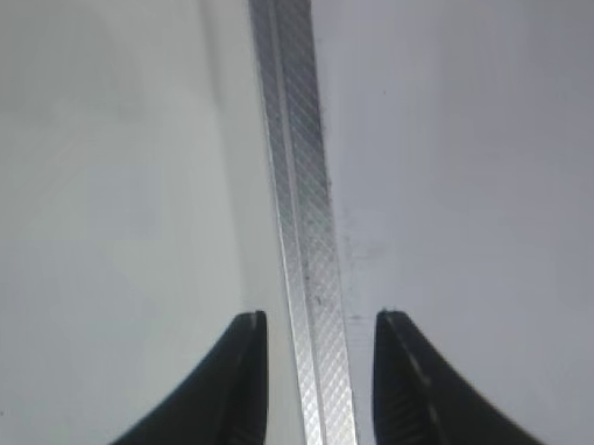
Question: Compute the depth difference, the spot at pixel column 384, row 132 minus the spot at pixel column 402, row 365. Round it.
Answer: ~3 inches.

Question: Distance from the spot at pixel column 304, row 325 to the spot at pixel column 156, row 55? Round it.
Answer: ~4 inches.

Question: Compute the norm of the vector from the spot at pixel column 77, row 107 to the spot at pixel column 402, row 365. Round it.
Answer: ~5 inches.

